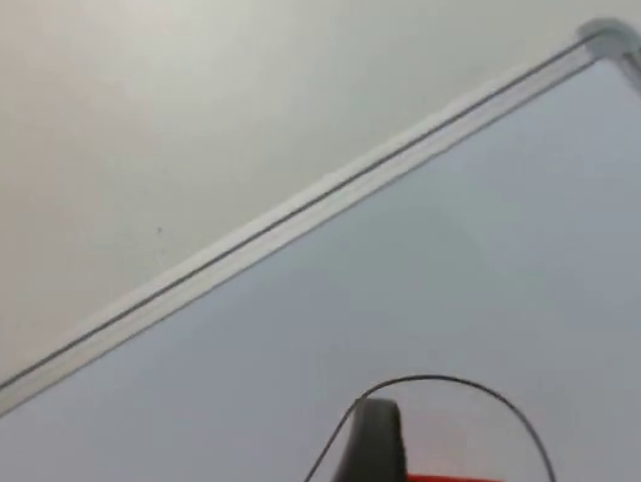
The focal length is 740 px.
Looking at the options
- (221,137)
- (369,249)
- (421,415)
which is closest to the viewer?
(421,415)

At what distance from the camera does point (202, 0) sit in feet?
1.201

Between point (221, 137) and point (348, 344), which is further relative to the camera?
point (221, 137)

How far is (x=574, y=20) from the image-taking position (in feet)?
1.190

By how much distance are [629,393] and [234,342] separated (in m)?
0.162

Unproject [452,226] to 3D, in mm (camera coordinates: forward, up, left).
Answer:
(326, 6, -58)

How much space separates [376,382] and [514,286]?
0.236 feet

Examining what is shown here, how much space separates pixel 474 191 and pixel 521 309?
5.6 centimetres

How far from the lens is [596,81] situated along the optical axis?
348 mm

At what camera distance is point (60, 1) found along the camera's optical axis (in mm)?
366

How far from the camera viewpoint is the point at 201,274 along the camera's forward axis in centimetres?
32.1

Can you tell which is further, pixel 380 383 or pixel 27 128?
pixel 27 128

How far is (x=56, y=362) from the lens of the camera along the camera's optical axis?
0.310 metres

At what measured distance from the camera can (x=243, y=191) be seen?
0.336 metres

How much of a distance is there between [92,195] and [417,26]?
0.172m

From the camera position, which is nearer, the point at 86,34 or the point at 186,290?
the point at 186,290

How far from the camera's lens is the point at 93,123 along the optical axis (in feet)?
1.137

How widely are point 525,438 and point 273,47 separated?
0.209m

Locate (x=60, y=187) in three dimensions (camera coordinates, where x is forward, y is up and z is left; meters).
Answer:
(0.337, 0.024, 0.116)

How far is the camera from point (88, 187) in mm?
337

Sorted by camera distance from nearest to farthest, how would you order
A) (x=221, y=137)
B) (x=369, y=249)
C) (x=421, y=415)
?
(x=421, y=415)
(x=369, y=249)
(x=221, y=137)

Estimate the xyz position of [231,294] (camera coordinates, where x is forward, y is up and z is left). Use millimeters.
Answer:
(317, -23, 38)

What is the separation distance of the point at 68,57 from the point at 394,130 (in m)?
0.157
